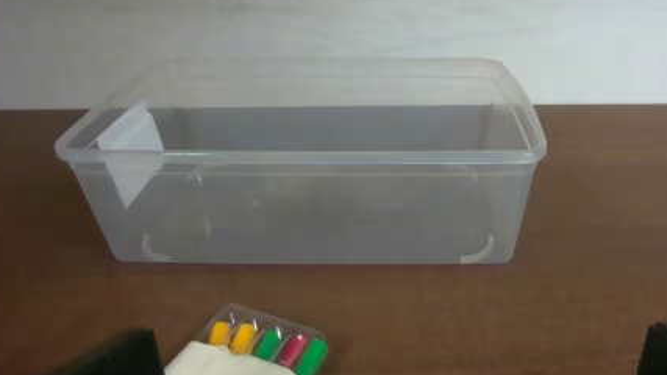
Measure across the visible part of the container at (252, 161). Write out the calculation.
Physical size ≈ 29.4 cm
Edges: (67, 161), (536, 161)
Apparent size = 536 − 67 = 469 px
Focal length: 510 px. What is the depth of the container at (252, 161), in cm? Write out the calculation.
Distance = focal length × physical size / apparent size = 510 × 29.4 / 469 = 32.0 cm
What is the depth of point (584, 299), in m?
0.344
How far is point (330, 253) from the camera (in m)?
0.368
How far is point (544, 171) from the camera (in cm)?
49.3
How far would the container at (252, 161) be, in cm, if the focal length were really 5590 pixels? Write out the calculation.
Distance = focal length × physical size / apparent size = 5590 × 29.4 / 469 = 350.4 cm
